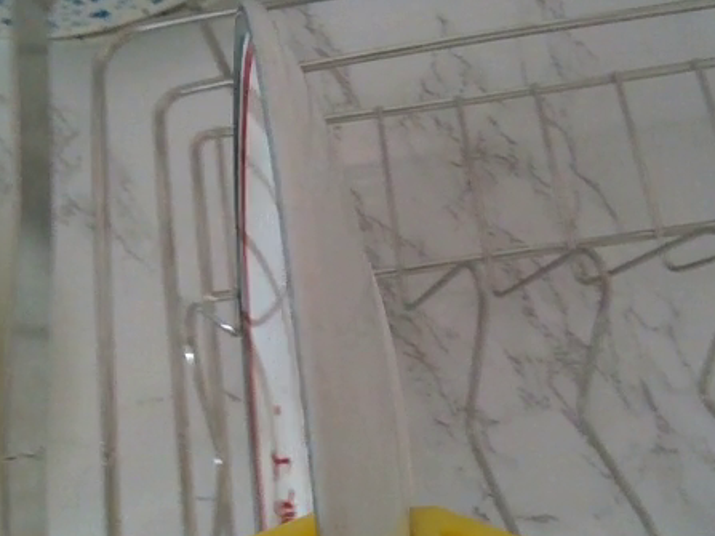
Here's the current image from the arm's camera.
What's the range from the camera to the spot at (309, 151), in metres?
0.073 metres

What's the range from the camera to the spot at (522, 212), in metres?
0.248 metres

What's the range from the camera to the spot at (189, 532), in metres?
0.230 metres

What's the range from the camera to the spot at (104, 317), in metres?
0.254 metres

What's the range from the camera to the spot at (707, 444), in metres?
0.221 metres

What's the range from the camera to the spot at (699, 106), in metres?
0.252 metres

